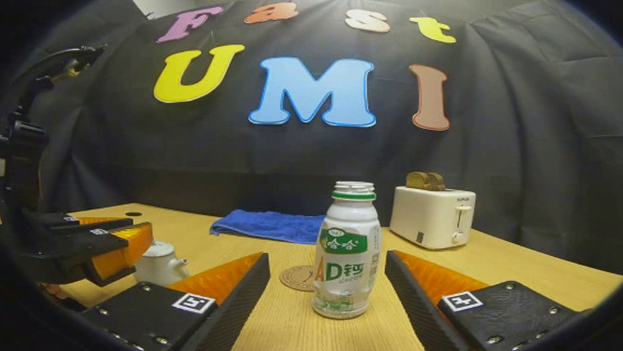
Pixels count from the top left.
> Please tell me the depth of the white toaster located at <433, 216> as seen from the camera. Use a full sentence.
The range from the camera to the white toaster located at <433, 216> is 431 mm.
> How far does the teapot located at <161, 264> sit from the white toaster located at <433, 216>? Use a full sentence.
The 3D distance between the white toaster located at <433, 216> and the teapot located at <161, 264> comes to 477 mm.
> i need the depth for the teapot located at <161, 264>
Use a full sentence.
The teapot located at <161, 264> has a depth from the camera of 209 mm.
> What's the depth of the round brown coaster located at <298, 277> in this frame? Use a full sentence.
The round brown coaster located at <298, 277> is at a depth of 317 mm.
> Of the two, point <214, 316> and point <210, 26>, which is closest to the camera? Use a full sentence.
Weighing point <214, 316> against point <210, 26> for camera distance, the nearer is point <214, 316>.
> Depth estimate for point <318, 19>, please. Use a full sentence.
The camera's distance to point <318, 19> comes out to 684 mm.
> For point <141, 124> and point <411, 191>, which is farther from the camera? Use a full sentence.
Between point <411, 191> and point <141, 124>, the one that lies farther from the camera is point <141, 124>.
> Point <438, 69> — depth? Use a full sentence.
The distance from the camera to point <438, 69> is 653 mm.
